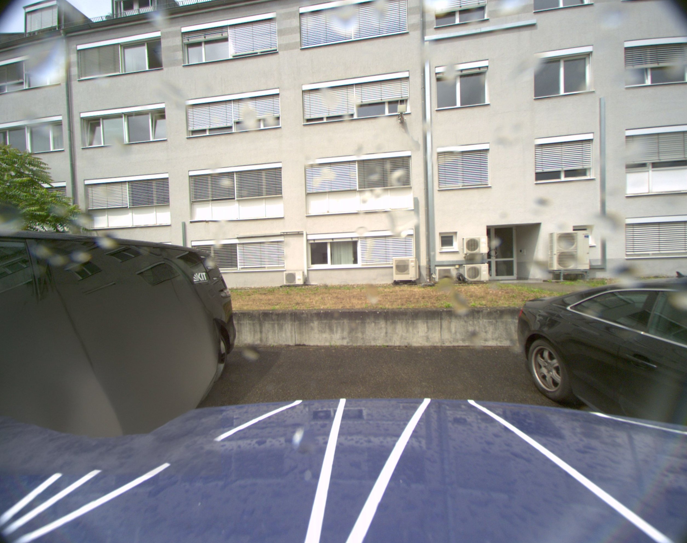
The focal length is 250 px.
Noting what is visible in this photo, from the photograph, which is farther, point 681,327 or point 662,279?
point 662,279

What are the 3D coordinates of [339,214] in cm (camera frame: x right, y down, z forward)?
(-17, -231, 1023)

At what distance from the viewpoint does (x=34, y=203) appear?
8709 mm

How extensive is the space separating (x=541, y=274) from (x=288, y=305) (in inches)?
365

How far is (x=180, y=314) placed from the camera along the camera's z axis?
114 inches

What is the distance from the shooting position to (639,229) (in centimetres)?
882

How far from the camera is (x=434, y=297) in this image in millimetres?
6980

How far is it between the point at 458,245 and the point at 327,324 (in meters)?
7.12

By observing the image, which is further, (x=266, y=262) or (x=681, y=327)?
(x=266, y=262)

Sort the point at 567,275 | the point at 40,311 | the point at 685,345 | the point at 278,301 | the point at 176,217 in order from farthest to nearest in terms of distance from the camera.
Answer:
the point at 176,217 → the point at 567,275 → the point at 278,301 → the point at 40,311 → the point at 685,345

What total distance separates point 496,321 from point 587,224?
8019 mm

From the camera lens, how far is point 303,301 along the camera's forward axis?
749 cm

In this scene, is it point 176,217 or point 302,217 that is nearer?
point 302,217

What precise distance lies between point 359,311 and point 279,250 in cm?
615

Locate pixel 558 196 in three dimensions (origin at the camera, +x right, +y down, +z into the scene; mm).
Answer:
(7724, -2676, 9018)

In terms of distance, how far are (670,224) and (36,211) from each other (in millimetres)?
21346

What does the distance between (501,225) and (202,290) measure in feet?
32.6

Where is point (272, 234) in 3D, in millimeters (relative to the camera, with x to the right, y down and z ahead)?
(-2994, -1532, 10456)

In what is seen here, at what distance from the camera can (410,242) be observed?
9.82m

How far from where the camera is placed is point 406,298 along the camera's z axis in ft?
22.3

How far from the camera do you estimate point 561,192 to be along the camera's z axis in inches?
356

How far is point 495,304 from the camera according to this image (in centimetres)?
557

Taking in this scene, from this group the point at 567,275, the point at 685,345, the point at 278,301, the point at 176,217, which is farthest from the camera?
the point at 176,217
